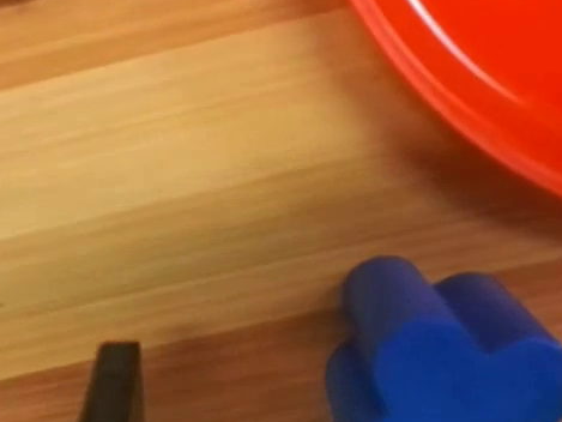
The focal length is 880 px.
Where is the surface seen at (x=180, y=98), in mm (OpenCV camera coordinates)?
(-19, -21, 168)

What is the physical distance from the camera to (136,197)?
0.172 m

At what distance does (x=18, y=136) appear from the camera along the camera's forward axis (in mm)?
169

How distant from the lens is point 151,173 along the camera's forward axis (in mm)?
171

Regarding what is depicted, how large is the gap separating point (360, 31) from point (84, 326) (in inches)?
3.13

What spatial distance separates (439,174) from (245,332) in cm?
5.0

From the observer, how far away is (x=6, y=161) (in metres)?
0.170

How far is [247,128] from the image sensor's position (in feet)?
0.557

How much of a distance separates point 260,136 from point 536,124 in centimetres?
5.1

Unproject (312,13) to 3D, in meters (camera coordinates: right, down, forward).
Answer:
(0.005, -0.036, 0.166)

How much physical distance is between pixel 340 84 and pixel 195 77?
2.7cm

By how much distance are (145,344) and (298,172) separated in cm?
4.7

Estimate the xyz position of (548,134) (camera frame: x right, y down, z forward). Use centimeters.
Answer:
(4.8, -1.4, 16.5)

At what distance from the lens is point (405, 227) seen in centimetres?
17.5

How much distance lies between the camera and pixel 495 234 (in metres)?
0.176

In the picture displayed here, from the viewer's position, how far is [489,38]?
165mm

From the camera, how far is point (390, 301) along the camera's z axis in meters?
0.151

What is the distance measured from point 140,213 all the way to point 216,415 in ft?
0.151
